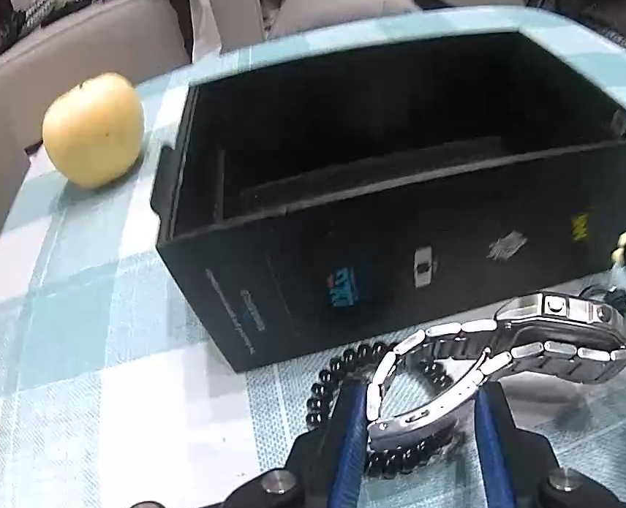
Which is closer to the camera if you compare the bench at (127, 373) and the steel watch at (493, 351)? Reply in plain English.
The steel watch, it seems.
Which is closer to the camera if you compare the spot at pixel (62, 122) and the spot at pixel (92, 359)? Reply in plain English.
The spot at pixel (92, 359), it seems.
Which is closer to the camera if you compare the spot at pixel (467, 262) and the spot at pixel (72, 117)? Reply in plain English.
The spot at pixel (467, 262), it seems.
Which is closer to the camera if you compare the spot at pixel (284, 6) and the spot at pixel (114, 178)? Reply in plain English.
The spot at pixel (114, 178), it seems.
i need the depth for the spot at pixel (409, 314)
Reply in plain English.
I'd say 0.167 metres.
